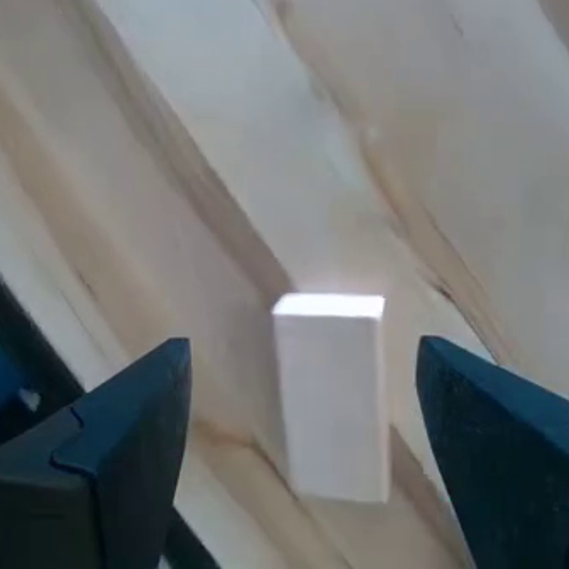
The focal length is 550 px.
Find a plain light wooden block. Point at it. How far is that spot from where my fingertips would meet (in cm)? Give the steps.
Where the fingertips would meet: at (311, 359), depth ~ 10.9 cm
Plain light wooden block: at (324, 322), depth ~ 15.3 cm
Ahead = object depth - fingertip depth = 15.3 - 10.9 = 4.4 cm
Right of the fingertips ~ 0.8 cm
Down from the fingertips ~ -0.3 cm
Distance = sqrt(ahead**2 + right**2 + down**2) = sqrt(4.4**2 + 0.8**2 + (-0.3)**2) = 4.5 cm
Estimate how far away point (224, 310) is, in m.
0.173
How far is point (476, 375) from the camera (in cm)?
8.7
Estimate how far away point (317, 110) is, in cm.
14.4
